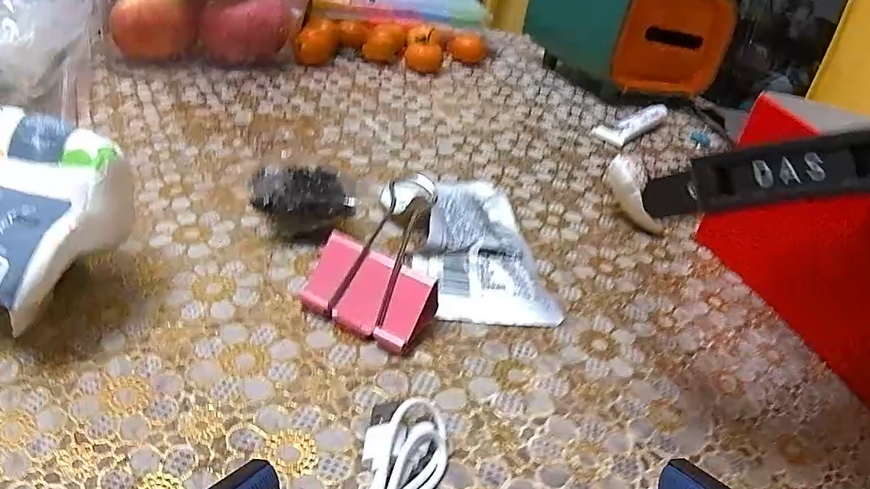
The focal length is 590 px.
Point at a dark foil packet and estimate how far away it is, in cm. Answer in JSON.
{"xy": [299, 198], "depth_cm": 26.0}
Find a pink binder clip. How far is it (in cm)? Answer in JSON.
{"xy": [369, 292], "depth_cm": 23.4}
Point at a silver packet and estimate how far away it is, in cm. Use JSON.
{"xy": [485, 256], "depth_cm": 27.1}
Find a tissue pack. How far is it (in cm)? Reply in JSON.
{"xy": [27, 209], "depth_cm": 17.7}
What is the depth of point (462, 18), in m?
0.540
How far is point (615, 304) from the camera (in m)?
0.293
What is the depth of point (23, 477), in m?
0.153
